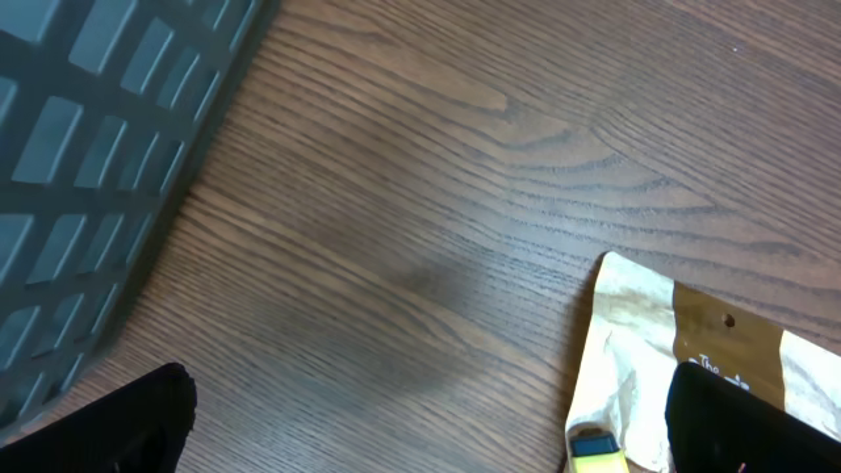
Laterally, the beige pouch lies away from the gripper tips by 13 cm to the right.
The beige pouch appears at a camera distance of 23 cm.
